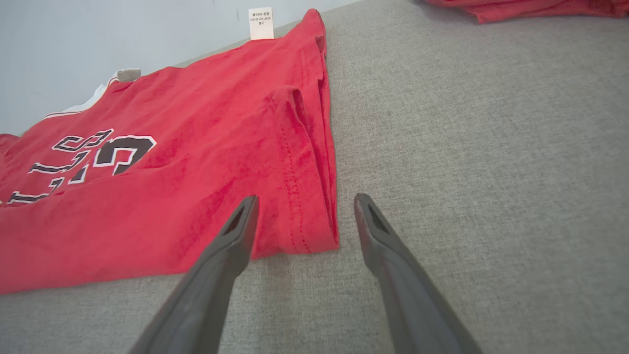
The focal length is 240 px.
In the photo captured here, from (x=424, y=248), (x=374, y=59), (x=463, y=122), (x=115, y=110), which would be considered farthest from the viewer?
(x=115, y=110)

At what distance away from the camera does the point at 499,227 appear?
0.10 meters

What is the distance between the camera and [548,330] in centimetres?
8.1

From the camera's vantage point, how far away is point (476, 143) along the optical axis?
0.12 metres

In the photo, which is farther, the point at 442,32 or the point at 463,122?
the point at 442,32

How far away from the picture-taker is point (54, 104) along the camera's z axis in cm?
57.4

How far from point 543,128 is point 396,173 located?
0.254ft

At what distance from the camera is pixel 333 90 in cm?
17.6

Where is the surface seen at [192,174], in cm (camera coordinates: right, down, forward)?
(-7.9, -1.3, 15.4)

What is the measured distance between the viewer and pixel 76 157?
0.21 metres

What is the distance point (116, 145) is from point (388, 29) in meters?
0.27

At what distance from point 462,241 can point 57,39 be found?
2.595 feet

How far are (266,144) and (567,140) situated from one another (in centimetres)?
15.3

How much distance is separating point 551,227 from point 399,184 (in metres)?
0.06

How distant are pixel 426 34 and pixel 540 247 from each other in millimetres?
180

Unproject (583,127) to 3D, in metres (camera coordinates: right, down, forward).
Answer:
(0.133, -0.034, 0.114)

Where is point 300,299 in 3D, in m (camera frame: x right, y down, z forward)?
(-0.007, 0.046, 0.106)

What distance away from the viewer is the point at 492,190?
4.30 inches

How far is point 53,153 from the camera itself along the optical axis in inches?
9.10

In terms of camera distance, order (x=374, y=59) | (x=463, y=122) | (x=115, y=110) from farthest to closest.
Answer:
(x=115, y=110) → (x=374, y=59) → (x=463, y=122)

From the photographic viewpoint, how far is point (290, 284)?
110mm

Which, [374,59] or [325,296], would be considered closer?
[325,296]

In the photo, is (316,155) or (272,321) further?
(316,155)
